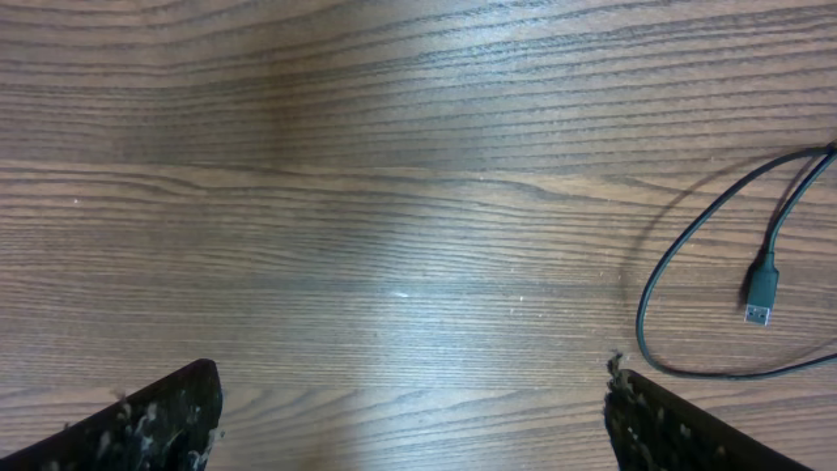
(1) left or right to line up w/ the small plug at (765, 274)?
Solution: For the small plug at (765, 274), it's right.
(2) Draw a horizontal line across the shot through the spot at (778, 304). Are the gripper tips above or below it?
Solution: In the shot, the gripper tips are below the spot at (778, 304).
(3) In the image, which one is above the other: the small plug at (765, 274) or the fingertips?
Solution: The small plug at (765, 274) appears above the fingertips in the image.
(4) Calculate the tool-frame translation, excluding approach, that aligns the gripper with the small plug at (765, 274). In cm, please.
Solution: It's 22.3 centimetres to the right and 6.9 centimetres down.
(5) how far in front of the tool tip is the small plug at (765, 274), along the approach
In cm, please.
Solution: 16.2 centimetres.
